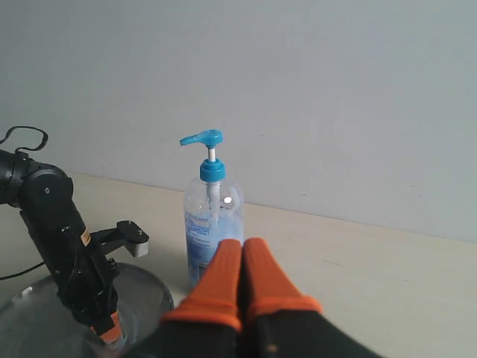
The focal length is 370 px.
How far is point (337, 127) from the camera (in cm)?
68.2
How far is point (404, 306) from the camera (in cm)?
55.4
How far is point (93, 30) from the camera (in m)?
0.77
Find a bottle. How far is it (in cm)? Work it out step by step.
Position in the image: (212, 199)
Edges: (184, 209), (243, 205)
Size in the image = sqrt((243 - 184)**2 + (209 - 205)**2) = 59 px
True size ~ 8.4 cm
Depth = focal length * true size / size in the image = 370 * 8.4 / 59 = 52.7 cm
